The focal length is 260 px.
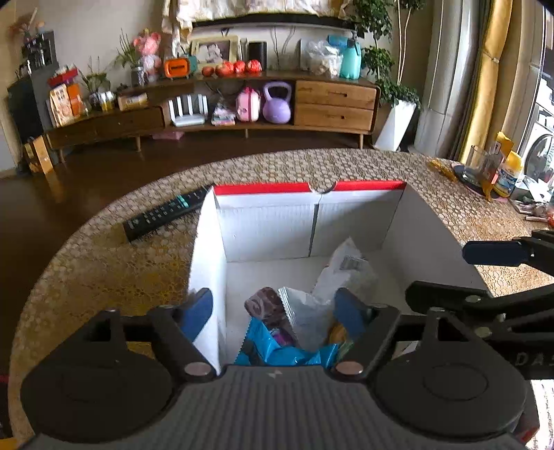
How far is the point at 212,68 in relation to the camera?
1.323 metres

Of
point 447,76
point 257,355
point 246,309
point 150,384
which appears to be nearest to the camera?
point 150,384

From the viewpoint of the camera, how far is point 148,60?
1319 millimetres

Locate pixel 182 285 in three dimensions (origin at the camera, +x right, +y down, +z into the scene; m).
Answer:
(-0.104, 0.062, 0.277)

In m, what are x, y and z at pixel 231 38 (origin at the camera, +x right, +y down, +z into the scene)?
(-0.290, -1.272, 1.355)

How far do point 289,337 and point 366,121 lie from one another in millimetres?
1544

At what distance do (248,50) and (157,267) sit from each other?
1618mm

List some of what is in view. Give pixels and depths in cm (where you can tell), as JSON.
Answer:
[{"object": "clear wrapper", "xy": [305, 312]}, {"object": "blue packet", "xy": [277, 350], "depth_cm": 17.9}, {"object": "purple packet", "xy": [265, 306], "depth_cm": 23.2}, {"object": "black remote control", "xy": [166, 211], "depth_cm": 35.2}, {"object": "white cardboard box", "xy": [270, 222], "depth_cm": 26.6}]

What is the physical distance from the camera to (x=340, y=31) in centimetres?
129.3

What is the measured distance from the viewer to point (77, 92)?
1.388 metres

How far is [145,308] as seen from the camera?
0.825 feet

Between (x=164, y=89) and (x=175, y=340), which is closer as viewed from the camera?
(x=175, y=340)

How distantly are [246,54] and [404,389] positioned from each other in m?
1.825

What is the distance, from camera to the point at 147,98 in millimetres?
1426

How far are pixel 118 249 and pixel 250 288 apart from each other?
0.650 ft

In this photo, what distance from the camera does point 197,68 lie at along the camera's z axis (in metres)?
1.393

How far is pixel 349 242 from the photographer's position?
28.3 cm

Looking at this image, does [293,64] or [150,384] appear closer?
[150,384]
